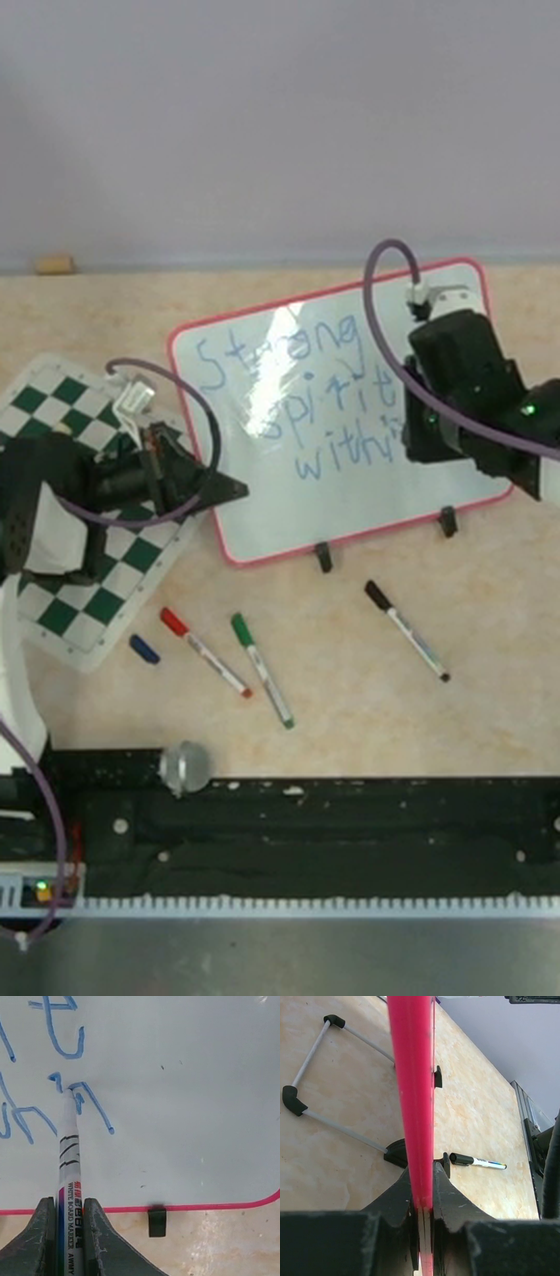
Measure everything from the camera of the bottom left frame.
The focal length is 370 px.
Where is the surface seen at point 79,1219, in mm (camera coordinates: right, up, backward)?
(-19, -26, -115)

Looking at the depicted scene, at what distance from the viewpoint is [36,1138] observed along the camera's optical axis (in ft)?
0.700

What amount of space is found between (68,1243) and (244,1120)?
5.32 inches

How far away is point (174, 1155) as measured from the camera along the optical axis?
228 mm

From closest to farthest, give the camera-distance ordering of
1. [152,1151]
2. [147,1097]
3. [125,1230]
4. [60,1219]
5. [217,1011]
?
[60,1219]
[217,1011]
[147,1097]
[152,1151]
[125,1230]

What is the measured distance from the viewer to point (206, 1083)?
0.188 m

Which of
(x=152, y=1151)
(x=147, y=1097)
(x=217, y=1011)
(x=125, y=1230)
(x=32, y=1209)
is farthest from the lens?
(x=125, y=1230)

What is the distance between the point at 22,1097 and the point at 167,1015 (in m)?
0.084

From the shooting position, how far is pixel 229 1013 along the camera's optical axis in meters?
0.161

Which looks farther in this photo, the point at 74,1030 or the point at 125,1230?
the point at 125,1230

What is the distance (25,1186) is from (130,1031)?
5.44 inches

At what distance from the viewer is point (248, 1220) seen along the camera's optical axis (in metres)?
0.307

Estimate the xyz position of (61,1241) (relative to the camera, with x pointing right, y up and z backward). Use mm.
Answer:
(-22, -30, -101)

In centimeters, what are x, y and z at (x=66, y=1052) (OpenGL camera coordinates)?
(-3.4, 3.9, -17.1)

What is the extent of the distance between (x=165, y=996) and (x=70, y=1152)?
0.074 metres

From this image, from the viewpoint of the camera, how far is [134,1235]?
30.5cm

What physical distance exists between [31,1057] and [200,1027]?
7.7cm

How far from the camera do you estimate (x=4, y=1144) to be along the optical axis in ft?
0.711

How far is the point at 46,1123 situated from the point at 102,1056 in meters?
0.056

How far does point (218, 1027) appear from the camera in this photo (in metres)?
0.166

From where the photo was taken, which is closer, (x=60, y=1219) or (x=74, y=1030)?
(x=60, y=1219)

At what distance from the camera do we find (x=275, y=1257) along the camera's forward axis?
308 mm

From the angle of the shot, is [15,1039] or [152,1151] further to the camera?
[152,1151]
